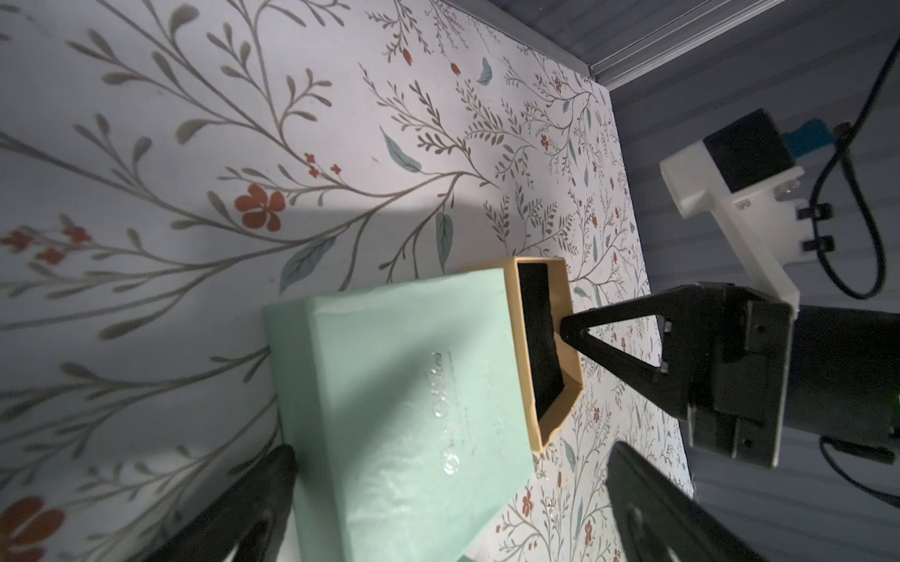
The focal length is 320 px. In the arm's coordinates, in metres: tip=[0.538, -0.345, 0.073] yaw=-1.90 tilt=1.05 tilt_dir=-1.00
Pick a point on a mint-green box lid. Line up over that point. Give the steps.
Mint-green box lid: at (420, 441)
Where the gripper would land: (440, 457)
Gap right in the picture ≈ -0.008 m
Gap up in the picture ≈ 0.006 m
Picture right, in the arm's axes = (cos(yaw), sin(yaw)) = (cos(-1.90), sin(-1.90)) = (-0.323, -0.946)
Picture up, in the arm's axes = (-sin(yaw), cos(yaw)) = (0.946, -0.323)
Move = gap right × picture right + gap up × picture up = -0.008 × (-0.323, -0.946) + 0.006 × (0.946, -0.323) = (0.008, 0.006) m
New position = tip + move = (0.538, -0.345) + (0.008, 0.006) = (0.546, -0.339) m
Distance to move = √(0.008² + 0.006²) = 0.010 m
Lined up already (within 0.02 m)? 0.010 < 0.02, so yes
